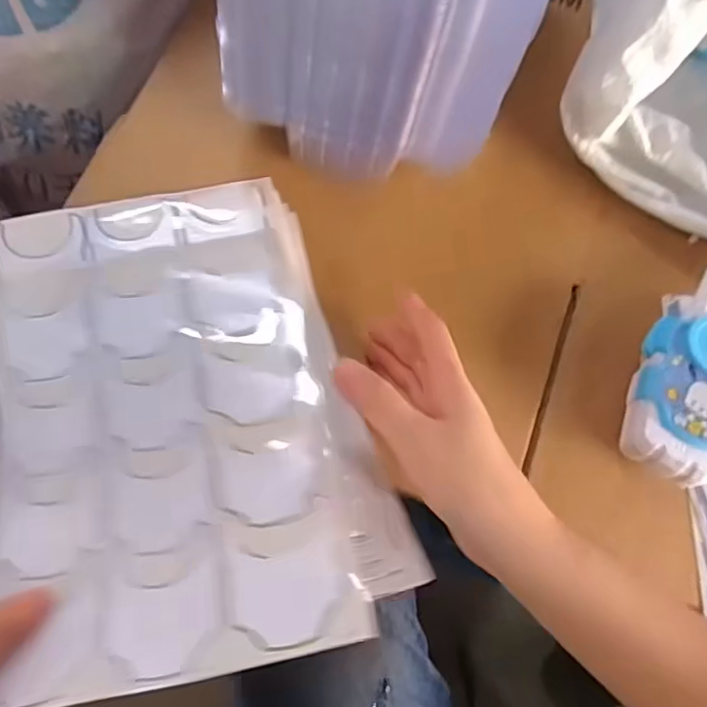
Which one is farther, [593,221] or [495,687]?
[495,687]

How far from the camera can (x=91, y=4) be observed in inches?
17.53

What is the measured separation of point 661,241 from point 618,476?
0.173 m

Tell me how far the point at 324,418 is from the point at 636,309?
0.755 ft

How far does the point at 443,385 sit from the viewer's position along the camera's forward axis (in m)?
0.292

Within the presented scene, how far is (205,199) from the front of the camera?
0.401 meters

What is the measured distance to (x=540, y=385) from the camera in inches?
15.36

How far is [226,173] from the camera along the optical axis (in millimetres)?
420

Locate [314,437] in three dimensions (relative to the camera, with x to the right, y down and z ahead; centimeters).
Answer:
(-2.3, 4.8, 33.1)

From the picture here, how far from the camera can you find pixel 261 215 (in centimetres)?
39.8

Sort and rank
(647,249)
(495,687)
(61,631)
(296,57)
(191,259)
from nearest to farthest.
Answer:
(61,631), (296,57), (191,259), (647,249), (495,687)

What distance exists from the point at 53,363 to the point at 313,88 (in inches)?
9.04

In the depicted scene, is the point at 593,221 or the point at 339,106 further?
the point at 593,221

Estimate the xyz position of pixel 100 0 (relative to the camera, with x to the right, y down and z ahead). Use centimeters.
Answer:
(-19.4, -27.0, 44.6)

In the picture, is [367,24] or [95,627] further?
[367,24]

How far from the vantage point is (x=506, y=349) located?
39.9 cm

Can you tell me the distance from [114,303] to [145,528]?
146 millimetres

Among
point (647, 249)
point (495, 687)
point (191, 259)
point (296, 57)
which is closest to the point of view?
point (296, 57)

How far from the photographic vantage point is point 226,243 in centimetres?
38.5

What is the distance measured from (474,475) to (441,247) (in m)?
0.190

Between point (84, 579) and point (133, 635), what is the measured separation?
4.0cm

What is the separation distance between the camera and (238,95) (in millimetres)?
369

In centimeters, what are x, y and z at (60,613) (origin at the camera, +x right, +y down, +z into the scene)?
(-14.4, 12.7, 27.3)
